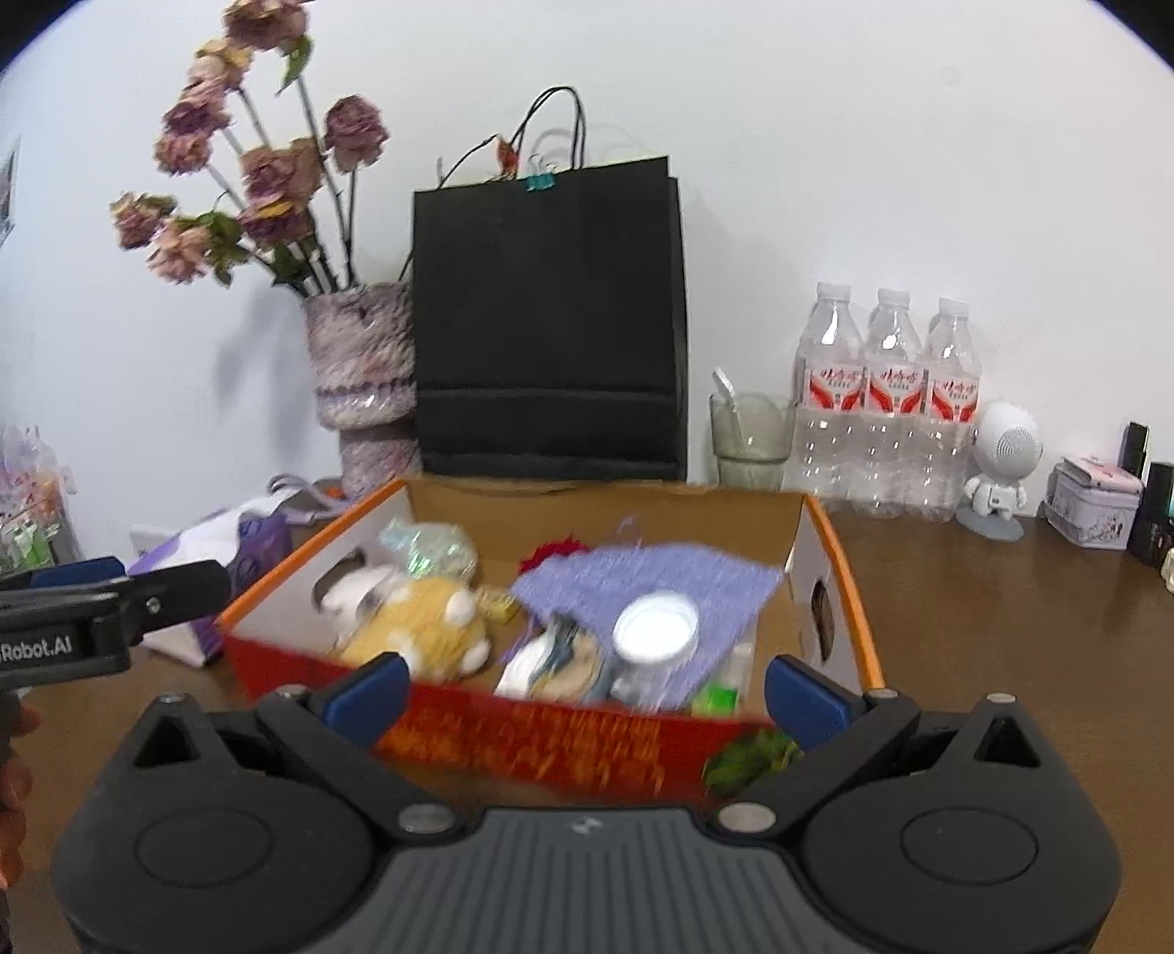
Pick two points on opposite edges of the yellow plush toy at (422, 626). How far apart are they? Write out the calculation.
Real size ≈ 7.1 cm
Endpoints: (368, 615), (488, 640)
Size in pixels = sqrt((488 - 368)^2 + (640 - 615)^2) = 123 px
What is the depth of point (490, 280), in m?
0.448
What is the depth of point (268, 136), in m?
0.510
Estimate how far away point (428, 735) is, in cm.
23.3
